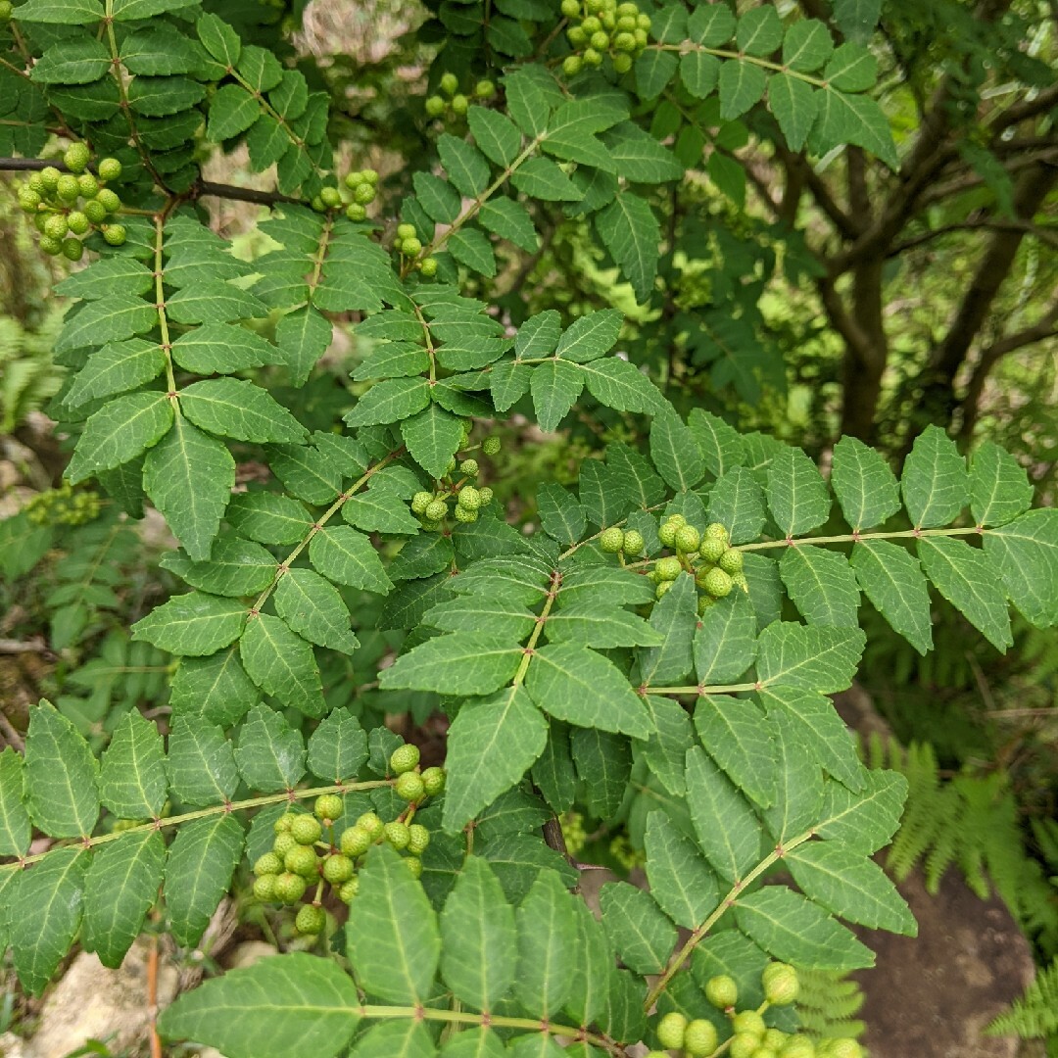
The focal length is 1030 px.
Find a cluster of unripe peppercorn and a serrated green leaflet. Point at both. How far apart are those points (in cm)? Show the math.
Cluster of unripe peppercorn: pixel (345, 848), depth ≈ 15.6 cm
Serrated green leaflet: pixel (60, 776), depth ≈ 17.1 cm
Difference across the image ≈ 5.0 cm
Depth difference = 17.1 − 15.6 = 1.5 cm
Distance = √(difference across the image² + depth difference²) = √(5.0² + 1.5²) = 5.2 cm
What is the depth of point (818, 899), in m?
0.155
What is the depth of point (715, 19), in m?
0.230
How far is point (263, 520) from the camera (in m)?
0.180
